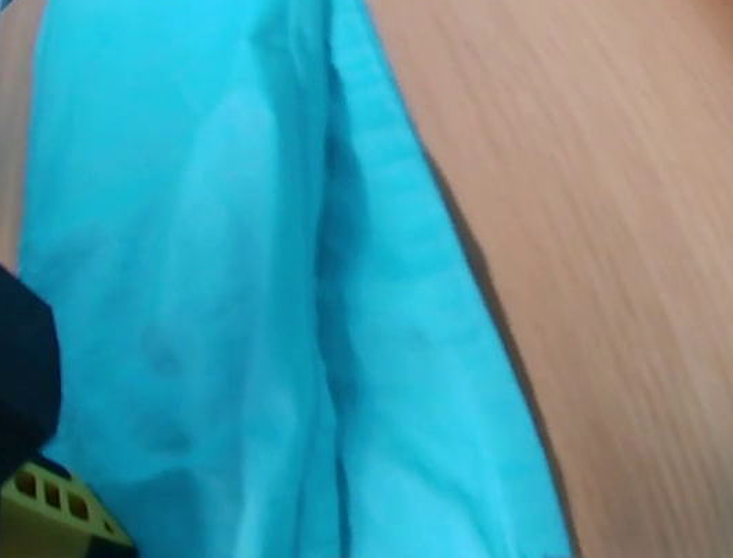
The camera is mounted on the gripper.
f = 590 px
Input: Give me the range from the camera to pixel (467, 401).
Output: Somewhere near 6 in.
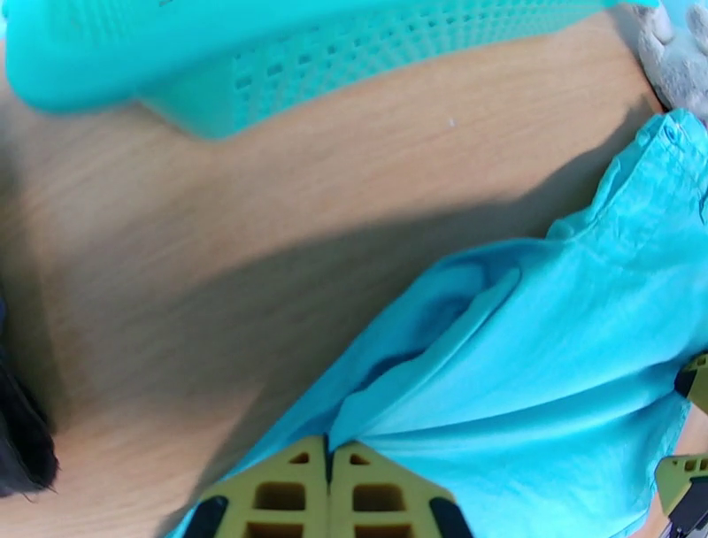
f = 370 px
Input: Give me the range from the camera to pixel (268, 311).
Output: Somewhere near 6 in.
